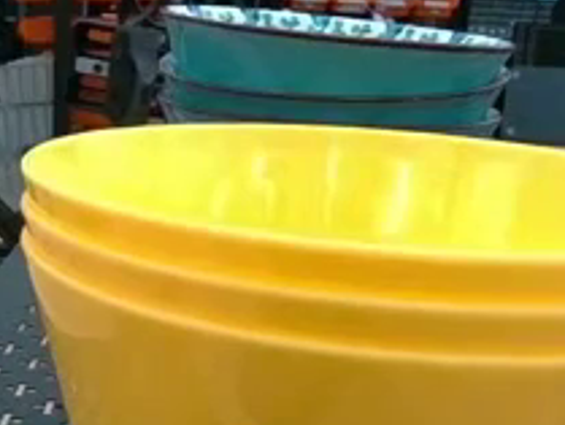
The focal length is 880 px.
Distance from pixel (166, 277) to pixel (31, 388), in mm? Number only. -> 100
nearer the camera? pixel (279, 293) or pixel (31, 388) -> pixel (279, 293)
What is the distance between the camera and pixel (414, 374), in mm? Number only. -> 109
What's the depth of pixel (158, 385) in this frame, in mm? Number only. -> 116
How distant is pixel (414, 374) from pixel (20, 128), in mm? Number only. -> 2795
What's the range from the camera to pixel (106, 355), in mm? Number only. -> 120
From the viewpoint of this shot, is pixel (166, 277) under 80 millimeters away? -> No
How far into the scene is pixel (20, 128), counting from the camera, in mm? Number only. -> 2751
